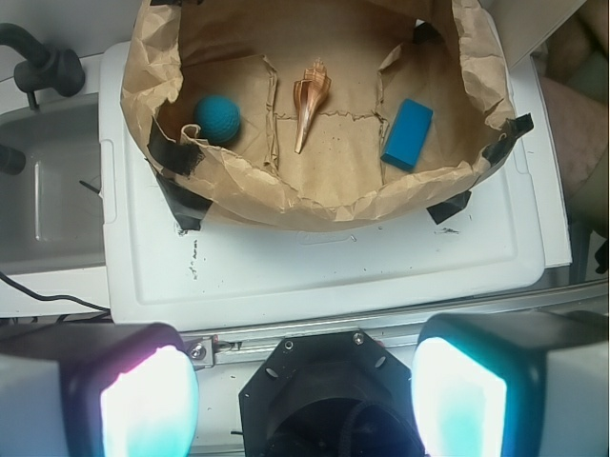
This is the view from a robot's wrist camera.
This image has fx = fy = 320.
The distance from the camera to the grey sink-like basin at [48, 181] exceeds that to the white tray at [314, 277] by 4.2 inches.
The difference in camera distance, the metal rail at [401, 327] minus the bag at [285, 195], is 4.6 inches.
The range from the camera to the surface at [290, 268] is 11.5 inches.
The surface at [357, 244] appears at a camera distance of 11.6 inches.
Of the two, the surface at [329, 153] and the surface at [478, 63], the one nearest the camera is the surface at [478, 63].
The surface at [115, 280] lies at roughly 11.5 inches from the camera.
